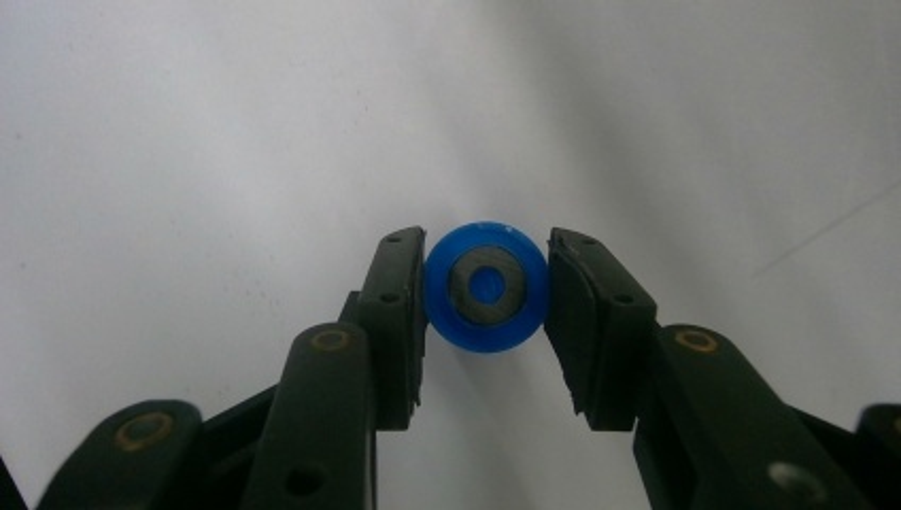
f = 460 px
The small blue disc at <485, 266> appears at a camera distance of 9 centimetres.
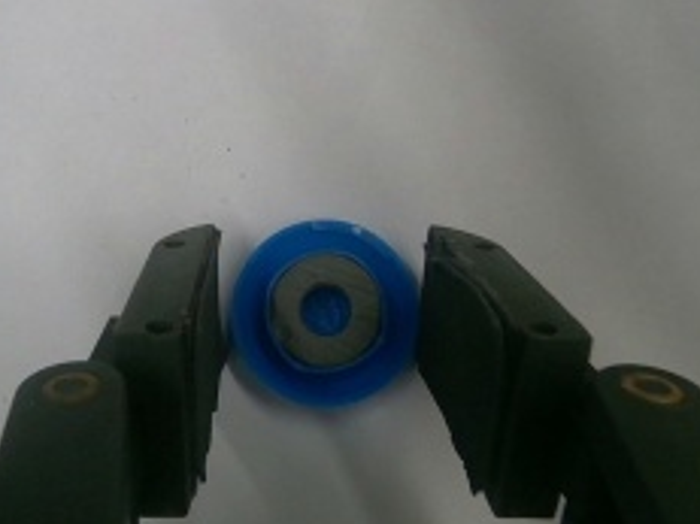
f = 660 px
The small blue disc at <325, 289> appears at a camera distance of 9 centimetres.
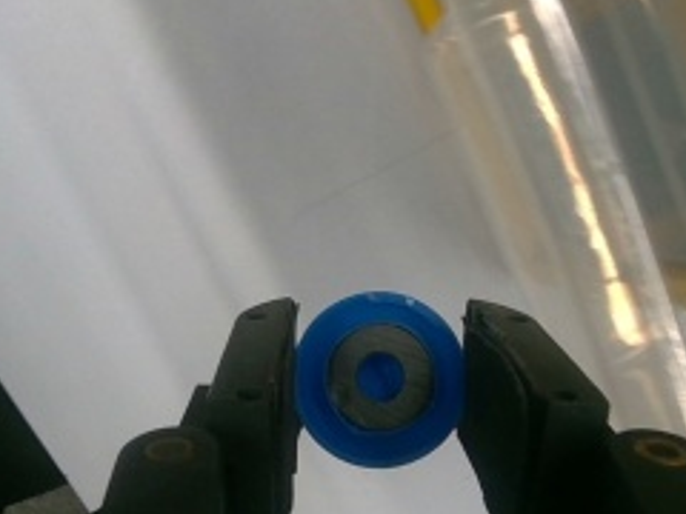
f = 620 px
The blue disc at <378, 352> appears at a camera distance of 9 centimetres.
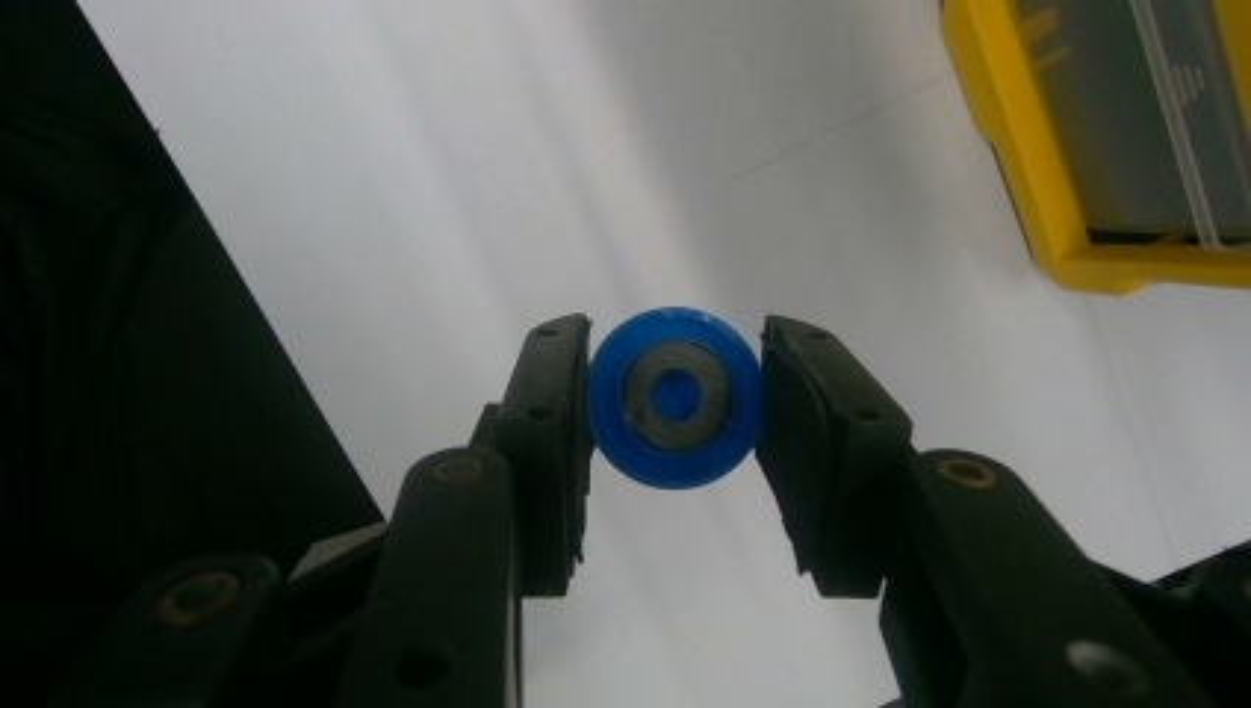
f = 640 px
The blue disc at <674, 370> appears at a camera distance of 9 centimetres.
